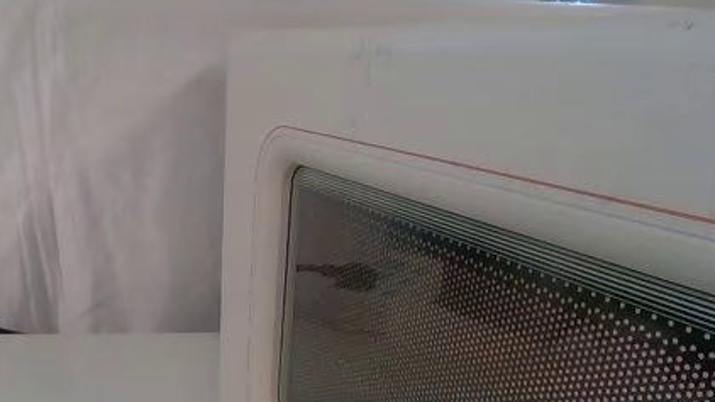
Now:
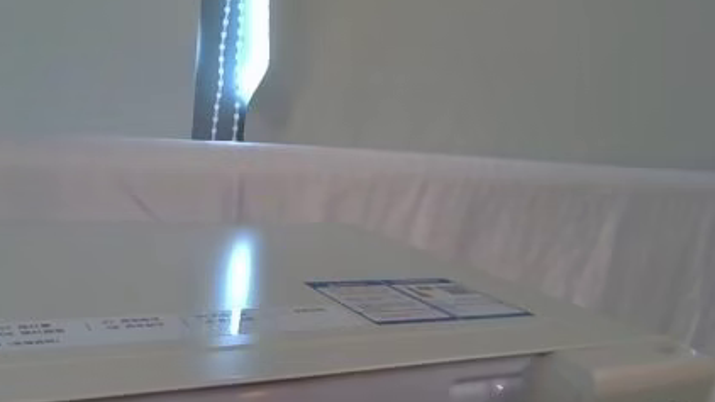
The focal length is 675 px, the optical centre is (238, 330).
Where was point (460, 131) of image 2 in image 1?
out of view
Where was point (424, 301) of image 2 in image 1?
out of view
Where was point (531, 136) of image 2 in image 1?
out of view
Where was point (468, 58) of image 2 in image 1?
out of view
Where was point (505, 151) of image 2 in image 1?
out of view
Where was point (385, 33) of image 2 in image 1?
out of view
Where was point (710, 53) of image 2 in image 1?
out of view
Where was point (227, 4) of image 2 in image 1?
out of view
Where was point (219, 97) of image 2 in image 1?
out of view
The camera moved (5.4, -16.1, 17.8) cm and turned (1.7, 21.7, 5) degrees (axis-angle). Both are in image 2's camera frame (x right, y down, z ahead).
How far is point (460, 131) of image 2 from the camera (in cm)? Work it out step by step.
Match in image 1: out of view, so can't triangulate
Depth by eye: about 92.4 cm
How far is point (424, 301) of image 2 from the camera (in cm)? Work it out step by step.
Match in image 1: out of view, so can't triangulate
Depth by eye: about 33.0 cm
